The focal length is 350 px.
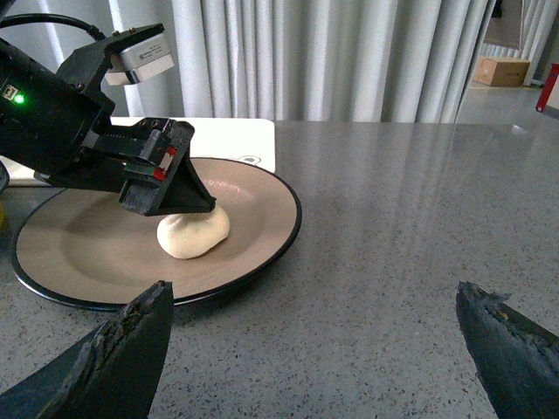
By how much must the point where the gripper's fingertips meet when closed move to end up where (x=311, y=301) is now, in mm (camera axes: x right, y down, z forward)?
(17, 46, 172)

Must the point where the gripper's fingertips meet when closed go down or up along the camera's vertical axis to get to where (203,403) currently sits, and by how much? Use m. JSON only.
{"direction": "down", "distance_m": 0.088}

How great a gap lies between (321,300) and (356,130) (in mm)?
469

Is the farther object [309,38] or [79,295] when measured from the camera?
[309,38]

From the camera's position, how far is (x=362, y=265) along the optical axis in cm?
31.3

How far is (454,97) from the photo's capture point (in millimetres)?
695

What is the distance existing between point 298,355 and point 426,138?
0.532 metres

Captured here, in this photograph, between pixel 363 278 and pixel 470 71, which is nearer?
pixel 363 278

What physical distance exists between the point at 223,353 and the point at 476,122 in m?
0.724

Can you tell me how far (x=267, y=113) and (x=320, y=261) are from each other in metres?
0.469

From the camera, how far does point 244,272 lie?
22.9 cm

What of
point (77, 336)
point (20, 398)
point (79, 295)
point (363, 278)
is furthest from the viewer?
point (363, 278)

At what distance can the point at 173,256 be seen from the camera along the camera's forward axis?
27.9cm

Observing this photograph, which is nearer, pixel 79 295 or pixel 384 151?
pixel 79 295

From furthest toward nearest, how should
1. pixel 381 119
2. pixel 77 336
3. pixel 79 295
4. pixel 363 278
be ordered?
pixel 381 119 → pixel 363 278 → pixel 77 336 → pixel 79 295

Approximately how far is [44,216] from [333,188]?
12.27 inches

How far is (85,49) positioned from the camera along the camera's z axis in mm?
231

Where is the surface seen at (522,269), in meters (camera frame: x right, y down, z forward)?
(0.220, 0.050, 0.312)

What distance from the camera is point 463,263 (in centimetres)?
31.8

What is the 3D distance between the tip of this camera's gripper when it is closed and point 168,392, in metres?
0.154

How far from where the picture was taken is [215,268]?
0.274m

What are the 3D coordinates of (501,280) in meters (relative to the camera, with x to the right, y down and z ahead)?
(0.192, 0.058, 0.299)

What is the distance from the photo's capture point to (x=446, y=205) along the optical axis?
1.361ft

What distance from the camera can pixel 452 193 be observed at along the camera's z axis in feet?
1.453

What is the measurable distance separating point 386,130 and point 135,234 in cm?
52.3

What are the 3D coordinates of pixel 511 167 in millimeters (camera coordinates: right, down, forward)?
(350, -71, 522)

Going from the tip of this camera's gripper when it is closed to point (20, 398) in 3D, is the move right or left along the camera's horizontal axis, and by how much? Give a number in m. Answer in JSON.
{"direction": "left", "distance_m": 0.052}
